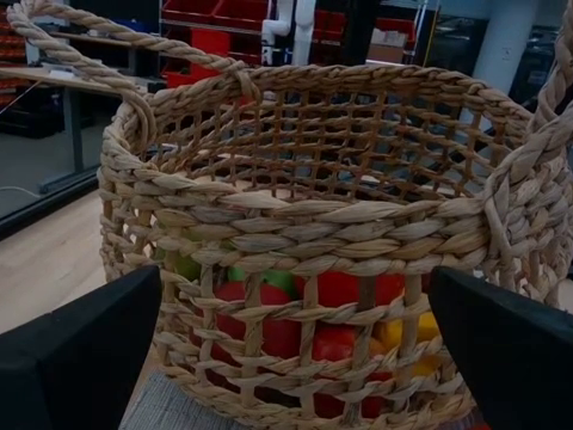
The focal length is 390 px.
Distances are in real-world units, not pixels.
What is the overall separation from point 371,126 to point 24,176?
3.603 metres

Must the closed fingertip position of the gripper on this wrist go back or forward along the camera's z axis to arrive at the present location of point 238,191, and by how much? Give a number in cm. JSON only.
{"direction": "forward", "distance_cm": 4.5}

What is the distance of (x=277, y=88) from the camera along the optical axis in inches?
13.93

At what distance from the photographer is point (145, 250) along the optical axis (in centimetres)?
19.4

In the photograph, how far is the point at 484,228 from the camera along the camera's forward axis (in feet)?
0.512

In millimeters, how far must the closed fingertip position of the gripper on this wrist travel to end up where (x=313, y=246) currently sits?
45

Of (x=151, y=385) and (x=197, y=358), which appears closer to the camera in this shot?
(x=197, y=358)

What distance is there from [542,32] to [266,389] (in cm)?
576.3

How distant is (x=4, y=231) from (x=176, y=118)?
303 mm

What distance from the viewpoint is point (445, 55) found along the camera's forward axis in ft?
15.972

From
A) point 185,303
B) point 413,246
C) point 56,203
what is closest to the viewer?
point 413,246

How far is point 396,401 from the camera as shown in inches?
7.38

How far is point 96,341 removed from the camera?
0.071 metres

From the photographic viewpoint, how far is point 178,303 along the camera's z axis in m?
0.189

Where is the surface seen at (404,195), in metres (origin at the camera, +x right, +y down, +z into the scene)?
(0.113, -0.019, 0.379)

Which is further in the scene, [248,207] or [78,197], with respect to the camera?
[78,197]

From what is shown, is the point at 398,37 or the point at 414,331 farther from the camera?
the point at 398,37

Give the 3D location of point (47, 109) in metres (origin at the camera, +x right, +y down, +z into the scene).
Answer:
(-2.768, -1.223, 4.313)

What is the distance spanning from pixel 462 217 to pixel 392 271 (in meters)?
0.034

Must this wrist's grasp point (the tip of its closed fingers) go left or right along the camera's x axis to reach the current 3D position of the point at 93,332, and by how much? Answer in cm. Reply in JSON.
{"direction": "left", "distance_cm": 4.0}

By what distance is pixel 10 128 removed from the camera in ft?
13.243

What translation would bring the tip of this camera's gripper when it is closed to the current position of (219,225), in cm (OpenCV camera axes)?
(-3.3, -1.6, 5.1)

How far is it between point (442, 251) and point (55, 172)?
3.803 metres

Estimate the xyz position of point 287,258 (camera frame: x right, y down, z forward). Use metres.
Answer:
(0.000, 0.018, 0.157)

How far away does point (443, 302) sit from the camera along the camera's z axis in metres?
0.103

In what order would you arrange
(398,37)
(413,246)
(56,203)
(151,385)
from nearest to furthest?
(413,246) → (151,385) → (56,203) → (398,37)

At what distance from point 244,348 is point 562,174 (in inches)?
7.09
